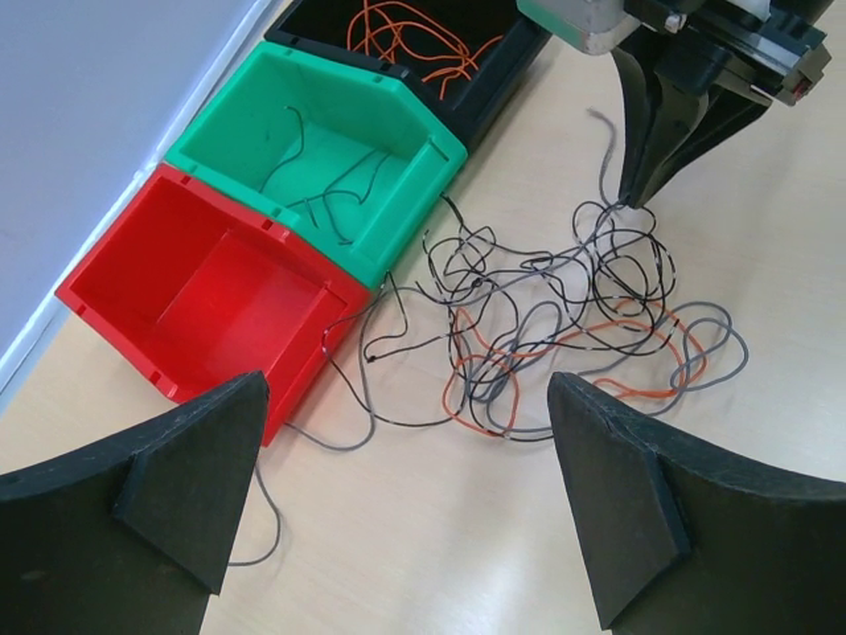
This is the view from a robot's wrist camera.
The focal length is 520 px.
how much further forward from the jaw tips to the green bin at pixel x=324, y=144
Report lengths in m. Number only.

0.31

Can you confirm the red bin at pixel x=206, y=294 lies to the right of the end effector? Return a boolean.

False

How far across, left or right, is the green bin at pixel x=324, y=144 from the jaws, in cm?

8 to the left

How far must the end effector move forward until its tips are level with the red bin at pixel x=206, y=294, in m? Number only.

0.20

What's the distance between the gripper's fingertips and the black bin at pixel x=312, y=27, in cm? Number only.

37

